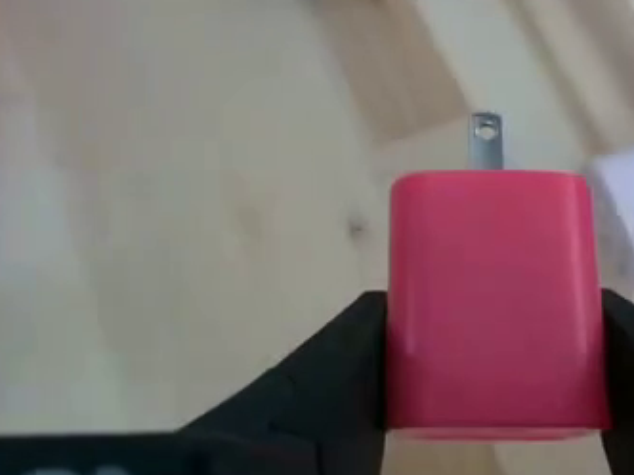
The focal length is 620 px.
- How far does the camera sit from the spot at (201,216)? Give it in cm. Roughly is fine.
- Its depth is about 21 cm.
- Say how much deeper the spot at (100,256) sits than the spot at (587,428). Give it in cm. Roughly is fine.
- 12 cm, approximately.
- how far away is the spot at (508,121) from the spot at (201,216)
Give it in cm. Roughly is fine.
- Close to 11 cm.
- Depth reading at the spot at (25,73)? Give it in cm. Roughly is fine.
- Close to 23 cm.
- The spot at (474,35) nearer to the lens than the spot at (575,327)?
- no
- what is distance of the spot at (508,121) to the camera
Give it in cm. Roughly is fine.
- It's roughly 22 cm from the lens.
